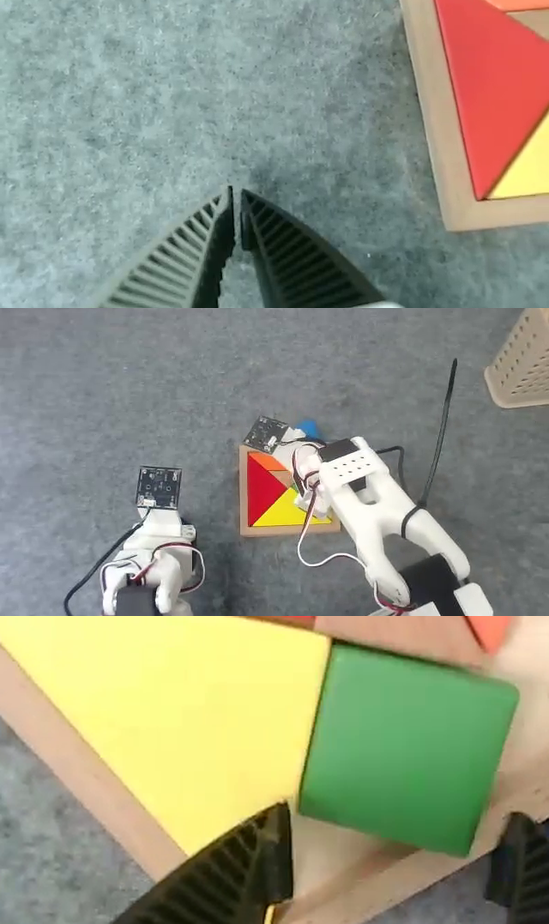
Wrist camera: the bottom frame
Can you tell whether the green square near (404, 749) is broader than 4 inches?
No

